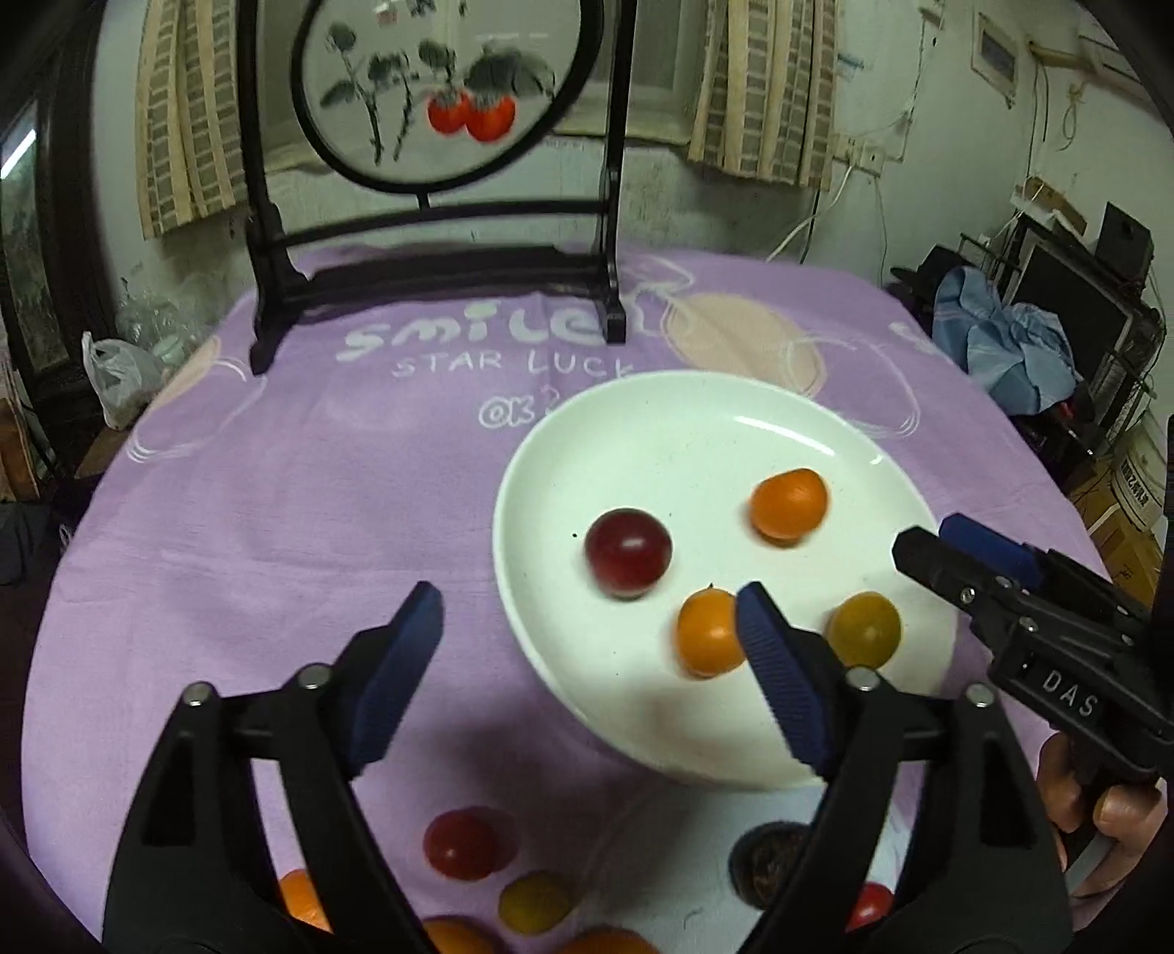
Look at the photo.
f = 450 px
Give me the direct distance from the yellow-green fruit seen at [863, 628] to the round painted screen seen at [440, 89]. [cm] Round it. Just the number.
45
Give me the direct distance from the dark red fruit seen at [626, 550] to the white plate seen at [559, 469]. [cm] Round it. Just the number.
7
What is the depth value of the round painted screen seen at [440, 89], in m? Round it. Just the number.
0.25
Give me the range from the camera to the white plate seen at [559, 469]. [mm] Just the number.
240
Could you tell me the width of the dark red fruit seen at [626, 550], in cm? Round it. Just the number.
4
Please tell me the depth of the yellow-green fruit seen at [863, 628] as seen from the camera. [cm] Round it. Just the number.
16
